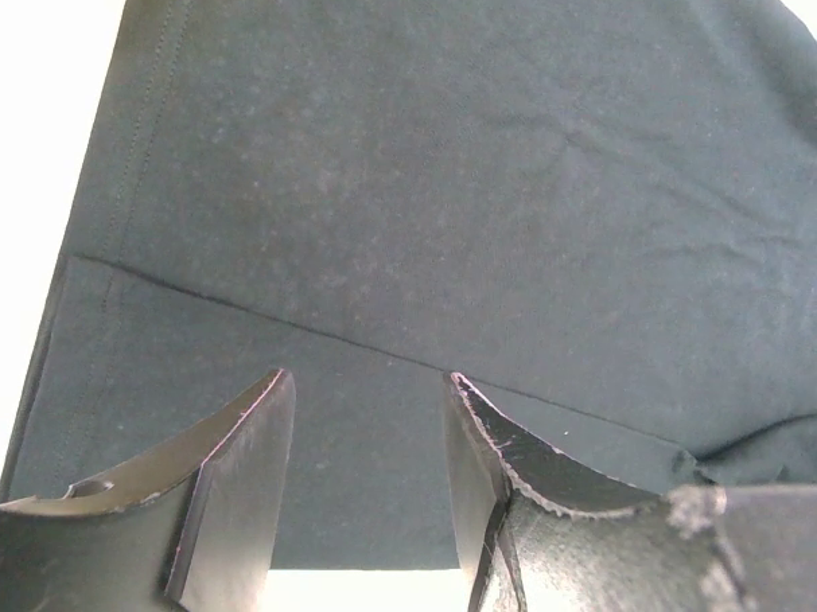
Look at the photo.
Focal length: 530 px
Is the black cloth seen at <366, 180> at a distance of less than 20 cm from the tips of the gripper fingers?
Yep

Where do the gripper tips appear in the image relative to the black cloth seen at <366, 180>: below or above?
Below

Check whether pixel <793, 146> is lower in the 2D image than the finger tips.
Nope

